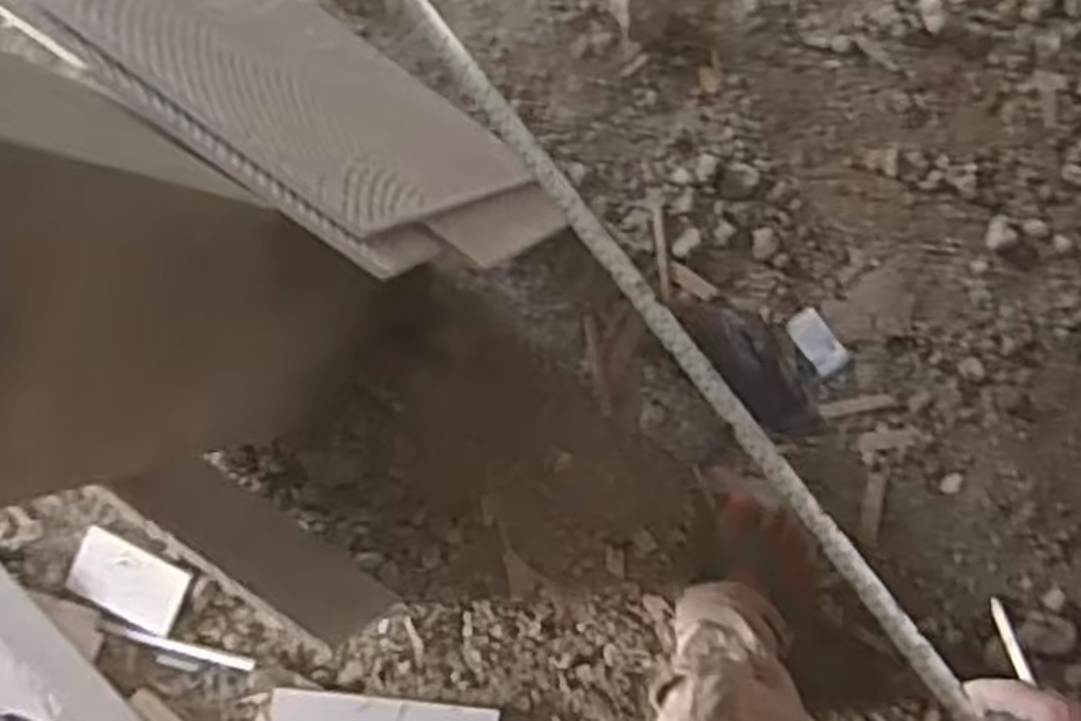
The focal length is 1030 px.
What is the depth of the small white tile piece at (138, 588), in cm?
116.3
